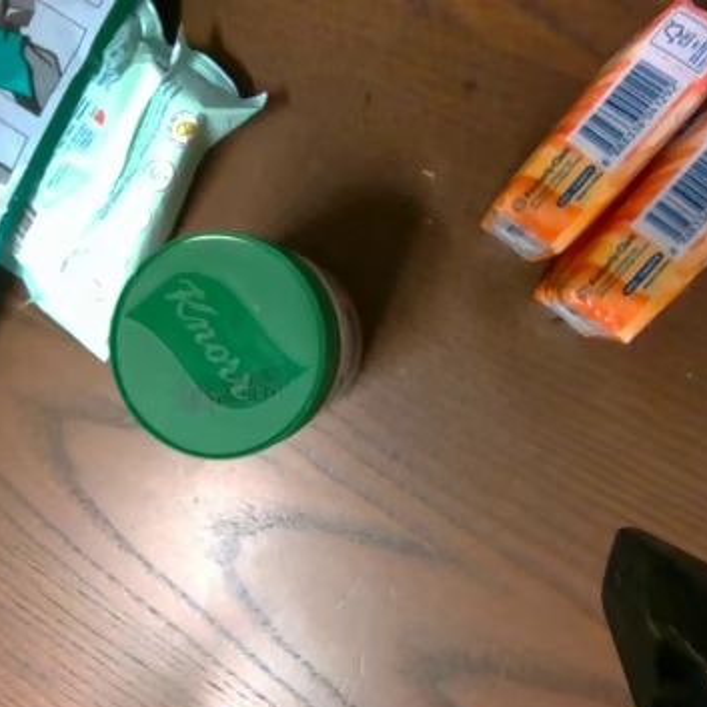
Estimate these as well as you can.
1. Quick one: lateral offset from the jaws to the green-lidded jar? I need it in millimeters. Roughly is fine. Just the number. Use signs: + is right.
-12
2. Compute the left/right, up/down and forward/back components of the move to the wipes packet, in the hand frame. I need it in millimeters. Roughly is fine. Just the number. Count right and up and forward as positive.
(-60, 31, 189)
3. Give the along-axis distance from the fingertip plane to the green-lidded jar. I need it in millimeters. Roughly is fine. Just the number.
96
